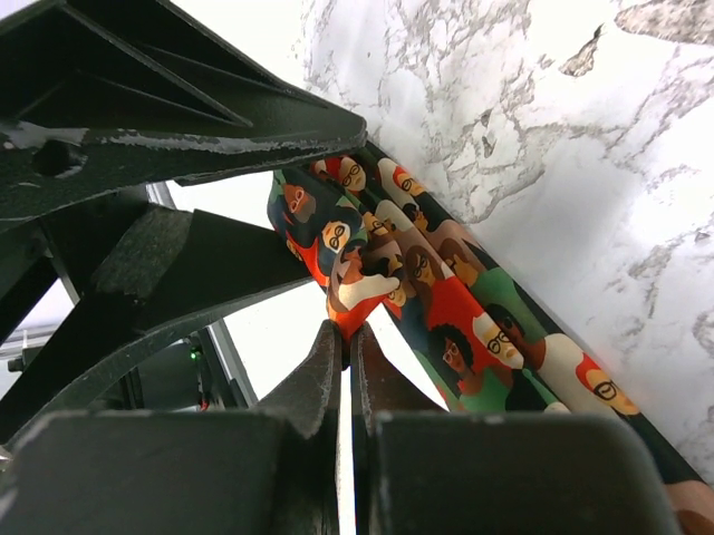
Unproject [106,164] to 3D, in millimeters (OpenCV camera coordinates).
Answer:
(-53, -22, 93)

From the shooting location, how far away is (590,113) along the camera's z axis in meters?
0.10

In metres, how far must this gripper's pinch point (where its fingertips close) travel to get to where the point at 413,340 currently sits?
0.02

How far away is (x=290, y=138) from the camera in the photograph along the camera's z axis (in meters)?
0.12

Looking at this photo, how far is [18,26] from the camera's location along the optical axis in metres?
0.09

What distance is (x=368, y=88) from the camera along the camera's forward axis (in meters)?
0.17

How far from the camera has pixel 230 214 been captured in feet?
1.08

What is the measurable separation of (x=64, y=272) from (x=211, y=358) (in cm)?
28.4

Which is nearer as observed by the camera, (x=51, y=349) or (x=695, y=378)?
(x=695, y=378)

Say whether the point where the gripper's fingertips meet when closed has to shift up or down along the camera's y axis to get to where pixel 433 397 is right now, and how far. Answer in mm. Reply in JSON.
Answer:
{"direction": "down", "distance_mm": 26}

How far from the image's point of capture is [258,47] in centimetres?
24.7

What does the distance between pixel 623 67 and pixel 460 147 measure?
0.158ft

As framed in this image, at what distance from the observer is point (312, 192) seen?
0.15 m

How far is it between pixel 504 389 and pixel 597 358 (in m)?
0.02

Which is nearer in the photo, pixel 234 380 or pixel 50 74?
pixel 50 74

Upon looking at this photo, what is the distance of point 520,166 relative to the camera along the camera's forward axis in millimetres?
116

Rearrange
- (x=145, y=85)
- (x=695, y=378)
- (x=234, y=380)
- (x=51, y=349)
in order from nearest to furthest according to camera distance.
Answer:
(x=695, y=378)
(x=145, y=85)
(x=51, y=349)
(x=234, y=380)

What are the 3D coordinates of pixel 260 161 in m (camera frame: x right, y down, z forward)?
(-0.025, -0.028, 0.113)

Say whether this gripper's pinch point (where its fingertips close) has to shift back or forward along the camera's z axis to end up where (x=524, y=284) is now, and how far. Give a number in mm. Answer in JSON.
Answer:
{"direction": "back", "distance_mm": 29}

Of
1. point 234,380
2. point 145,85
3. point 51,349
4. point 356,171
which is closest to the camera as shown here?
point 145,85

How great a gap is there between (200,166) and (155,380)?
0.34 meters

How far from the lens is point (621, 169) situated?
9.5 centimetres

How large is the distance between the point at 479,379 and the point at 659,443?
4.2 cm

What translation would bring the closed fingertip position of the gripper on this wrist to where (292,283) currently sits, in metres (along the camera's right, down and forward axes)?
(-0.022, -0.015, 0.018)

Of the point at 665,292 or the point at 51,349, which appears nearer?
the point at 665,292

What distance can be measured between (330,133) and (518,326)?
0.07 meters

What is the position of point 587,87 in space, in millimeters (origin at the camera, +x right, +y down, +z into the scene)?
(53, -42, 99)
